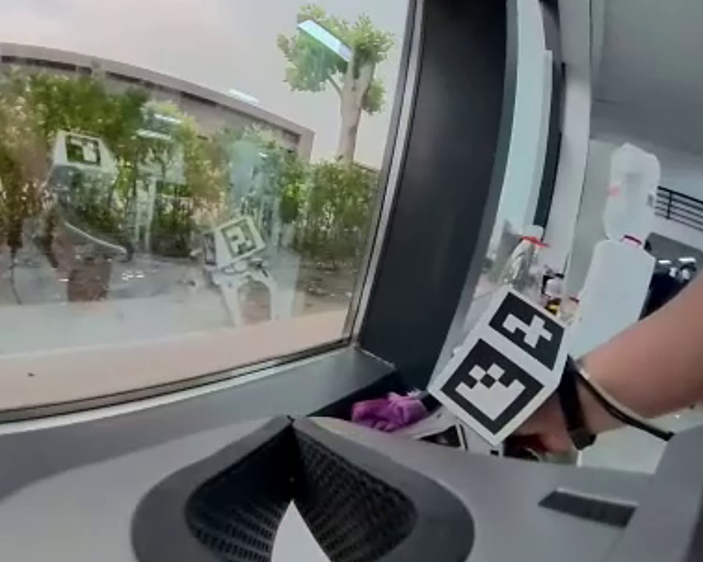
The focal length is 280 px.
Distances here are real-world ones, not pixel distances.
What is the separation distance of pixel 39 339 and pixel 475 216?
16.39 inches

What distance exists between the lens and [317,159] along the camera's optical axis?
28.2 centimetres

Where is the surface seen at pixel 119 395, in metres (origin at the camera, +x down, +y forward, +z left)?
(0.094, 0.166, 0.180)

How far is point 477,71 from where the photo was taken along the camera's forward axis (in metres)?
0.29

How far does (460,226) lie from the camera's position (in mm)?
319

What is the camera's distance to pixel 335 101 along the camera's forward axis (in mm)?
278

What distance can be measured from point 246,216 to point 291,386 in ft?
0.56

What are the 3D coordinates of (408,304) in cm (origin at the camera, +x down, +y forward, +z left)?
(2.9, 36.0, -7.2)

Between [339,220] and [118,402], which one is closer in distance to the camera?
[118,402]

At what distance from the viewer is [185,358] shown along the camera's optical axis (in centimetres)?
22.2

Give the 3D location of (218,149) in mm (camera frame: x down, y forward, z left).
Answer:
(-109, 199, 104)

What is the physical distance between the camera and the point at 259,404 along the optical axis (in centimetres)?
22.6

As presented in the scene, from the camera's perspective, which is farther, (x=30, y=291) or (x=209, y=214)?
(x=209, y=214)

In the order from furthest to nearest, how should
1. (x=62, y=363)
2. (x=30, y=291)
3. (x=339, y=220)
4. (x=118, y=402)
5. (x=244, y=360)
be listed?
(x=339, y=220) > (x=244, y=360) > (x=118, y=402) > (x=62, y=363) > (x=30, y=291)

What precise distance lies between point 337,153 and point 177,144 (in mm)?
176

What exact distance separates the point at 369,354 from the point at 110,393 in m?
0.31

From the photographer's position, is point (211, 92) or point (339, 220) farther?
point (339, 220)

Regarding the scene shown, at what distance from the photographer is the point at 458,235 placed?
32.1cm

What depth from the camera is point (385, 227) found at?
374 mm

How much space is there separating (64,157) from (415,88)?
1.276ft

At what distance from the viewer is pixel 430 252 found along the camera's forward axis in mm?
342

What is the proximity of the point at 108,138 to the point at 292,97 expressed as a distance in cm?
17.0

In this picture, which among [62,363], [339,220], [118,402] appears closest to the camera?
[62,363]
